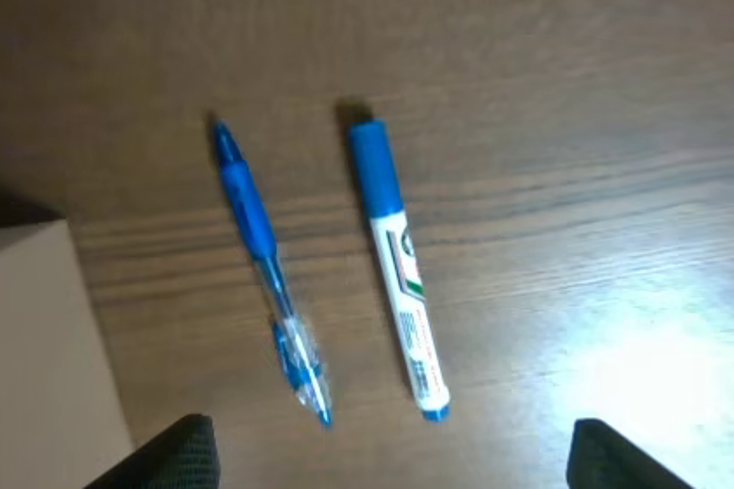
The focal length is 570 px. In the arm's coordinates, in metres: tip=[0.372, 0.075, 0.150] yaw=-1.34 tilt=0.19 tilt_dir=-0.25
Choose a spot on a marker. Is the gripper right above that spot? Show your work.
Marker: at (374, 166)
Where the gripper would land: (365, 228)
Gap right in the picture ≈ 0.004 m
Gap up in the picture ≈ 0.027 m
Picture right, in the arm's axes = (cos(yaw), sin(yaw)) = (cos(-1.34), sin(-1.34)) = (0.229, -0.973)
Picture up, in the arm's axes = (-sin(yaw), cos(yaw)) = (0.973, 0.229)
Move = gap right × picture right + gap up × picture up = 0.004 × (0.229, -0.973) + 0.027 × (0.973, 0.229) = (0.027, 0.002) m
New position = tip + move = (0.372, 0.075) + (0.027, 0.002) = (0.399, 0.077) m
Length of the move = √(0.027² + 0.002²) = 0.027 m
Lined up (within 0.02 m)? 0.027 ≥ 0.02, so no
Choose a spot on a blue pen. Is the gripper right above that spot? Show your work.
Blue pen: at (301, 364)
Where the gripper would land: (365, 228)
Gap right in the picture ≈ -0.029 m
Gap up in the picture ≈ -0.063 m
Picture right, in the arm's axes = (cos(yaw), sin(yaw)) = (cos(-1.34), sin(-1.34)) = (0.229, -0.973)
Picture up, in the arm's axes = (-sin(yaw), cos(yaw)) = (0.973, 0.229)
Move = gap right × picture right + gap up × picture up = -0.029 × (0.229, -0.973) + (-0.063) × (0.973, 0.229) = (-0.068, 0.014) m
New position = tip + move = (0.372, 0.075) + (-0.068, 0.014) = (0.304, 0.089) m
Length of the move = √((-0.068)² + 0.014²) = 0.069 m
Lined up (within 0.02 m)? 0.069 ≥ 0.02, so no
